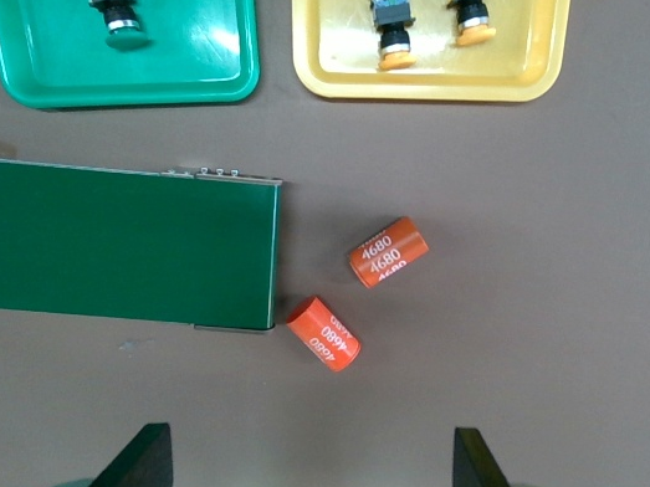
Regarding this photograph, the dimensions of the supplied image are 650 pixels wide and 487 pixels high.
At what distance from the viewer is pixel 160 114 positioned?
51.8cm

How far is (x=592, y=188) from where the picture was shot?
52.1 centimetres

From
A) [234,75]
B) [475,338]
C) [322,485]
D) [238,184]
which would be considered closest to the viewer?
[238,184]

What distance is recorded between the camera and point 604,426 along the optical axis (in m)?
0.59

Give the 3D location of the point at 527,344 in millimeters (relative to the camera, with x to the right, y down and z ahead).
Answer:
(247, 124, 569)

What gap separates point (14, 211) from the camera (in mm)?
474

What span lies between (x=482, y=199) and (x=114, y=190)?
14.93 inches

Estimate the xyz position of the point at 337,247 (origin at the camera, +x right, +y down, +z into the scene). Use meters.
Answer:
(0.015, 0.005, 0.548)

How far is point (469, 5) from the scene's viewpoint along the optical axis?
464mm

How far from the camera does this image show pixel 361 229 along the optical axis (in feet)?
1.78

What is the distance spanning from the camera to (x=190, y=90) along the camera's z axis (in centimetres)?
49.5

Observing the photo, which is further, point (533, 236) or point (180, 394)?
point (180, 394)

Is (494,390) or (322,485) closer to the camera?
(494,390)

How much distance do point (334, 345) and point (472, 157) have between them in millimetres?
257

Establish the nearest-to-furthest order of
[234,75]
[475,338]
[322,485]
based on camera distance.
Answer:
[234,75], [475,338], [322,485]

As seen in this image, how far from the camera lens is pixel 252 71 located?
48.6cm

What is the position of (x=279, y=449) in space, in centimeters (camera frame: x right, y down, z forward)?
(-5.9, 26.7, 61.4)

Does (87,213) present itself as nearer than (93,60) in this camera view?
Yes

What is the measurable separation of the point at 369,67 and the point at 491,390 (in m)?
0.41

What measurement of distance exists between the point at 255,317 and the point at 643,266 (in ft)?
1.47

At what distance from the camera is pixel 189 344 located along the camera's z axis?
58.1 centimetres

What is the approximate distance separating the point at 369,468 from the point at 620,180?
18.37 inches

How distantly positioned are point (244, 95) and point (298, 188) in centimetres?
11.0
